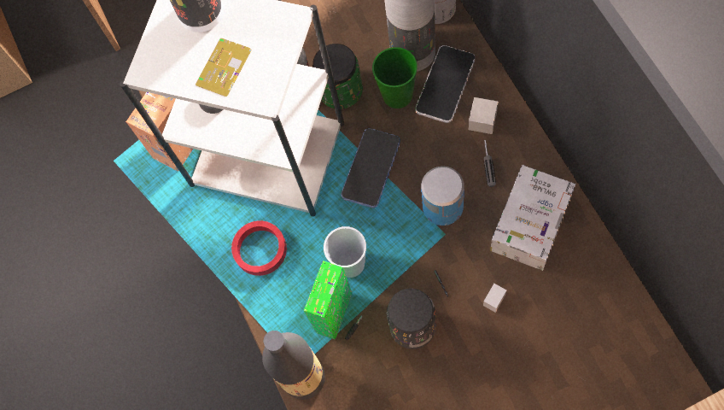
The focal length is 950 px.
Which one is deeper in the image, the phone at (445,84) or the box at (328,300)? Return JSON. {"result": "phone"}
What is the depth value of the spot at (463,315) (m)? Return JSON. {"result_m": 1.7}
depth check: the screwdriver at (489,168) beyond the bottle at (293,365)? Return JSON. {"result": true}
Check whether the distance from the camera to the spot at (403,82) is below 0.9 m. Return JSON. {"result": false}
